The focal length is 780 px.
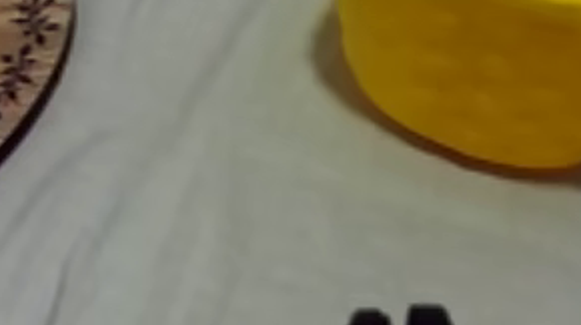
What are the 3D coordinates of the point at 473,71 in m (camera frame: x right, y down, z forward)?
(0.073, -0.037, 0.304)

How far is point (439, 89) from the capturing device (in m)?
0.322

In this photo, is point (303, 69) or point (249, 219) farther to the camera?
point (303, 69)

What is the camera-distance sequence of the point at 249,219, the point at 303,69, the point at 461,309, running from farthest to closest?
the point at 303,69
the point at 249,219
the point at 461,309

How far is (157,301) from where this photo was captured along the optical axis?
292 millimetres

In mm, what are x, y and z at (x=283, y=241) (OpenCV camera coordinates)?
(-3, 32, 315)

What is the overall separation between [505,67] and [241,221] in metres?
0.123

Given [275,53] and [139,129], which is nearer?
[139,129]

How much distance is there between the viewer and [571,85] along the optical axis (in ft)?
0.968

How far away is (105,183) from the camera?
32.7 cm

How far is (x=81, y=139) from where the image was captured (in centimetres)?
34.1

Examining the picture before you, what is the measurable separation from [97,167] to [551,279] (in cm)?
20.1

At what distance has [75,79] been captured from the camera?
36.6cm

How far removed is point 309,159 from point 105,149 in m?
0.091

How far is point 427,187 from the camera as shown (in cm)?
34.1

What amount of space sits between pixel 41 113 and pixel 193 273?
11.3 cm

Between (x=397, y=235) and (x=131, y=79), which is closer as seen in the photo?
(x=397, y=235)

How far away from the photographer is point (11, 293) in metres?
0.288

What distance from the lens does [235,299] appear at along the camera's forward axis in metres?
0.295

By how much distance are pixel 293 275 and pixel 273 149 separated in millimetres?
66

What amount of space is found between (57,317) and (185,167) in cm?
8.9

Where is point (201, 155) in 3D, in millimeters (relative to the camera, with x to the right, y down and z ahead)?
(-39, -3, 342)

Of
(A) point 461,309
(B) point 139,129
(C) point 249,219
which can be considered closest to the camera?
(A) point 461,309
